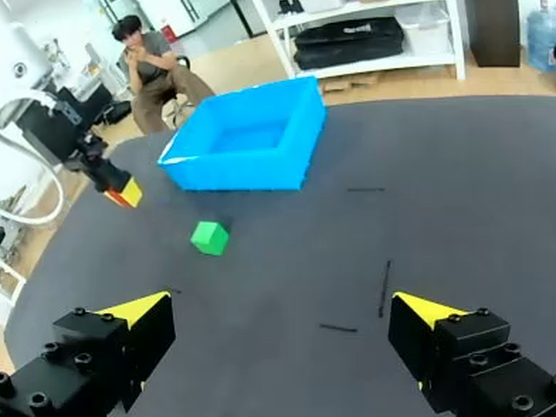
Query: Point (71, 241) or point (101, 302): which one is farther away from the camera?
Result: Point (71, 241)
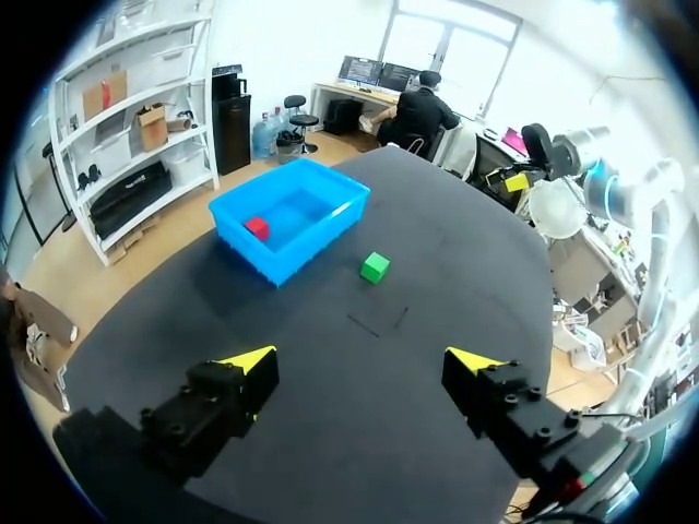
Query: Point (275, 123) or point (399, 395): which one is farther away from the camera?
Result: Point (275, 123)
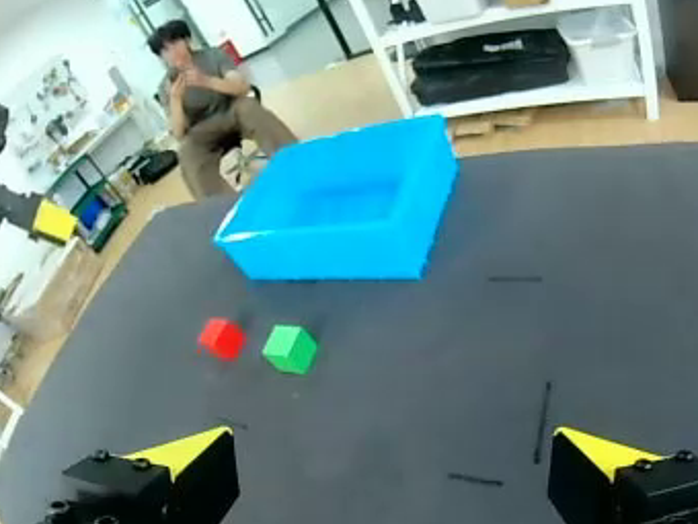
Query: Point (352, 348) or point (633, 91): which one is farther away from the camera?
Result: Point (633, 91)
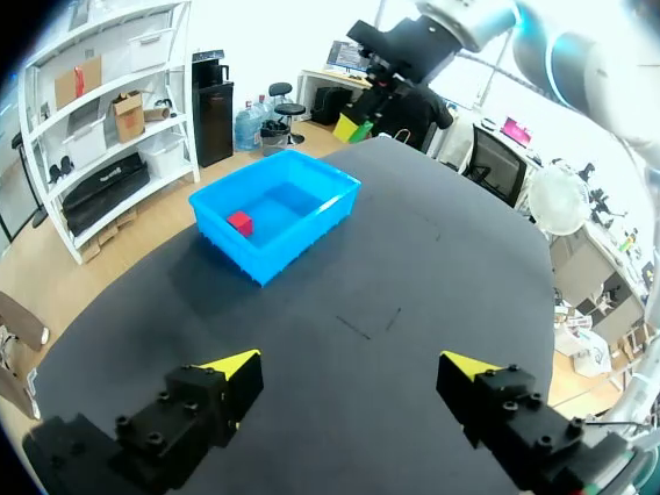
Query: Point (372, 80) or point (227, 273): which one is farther away from the camera?
Result: Point (227, 273)
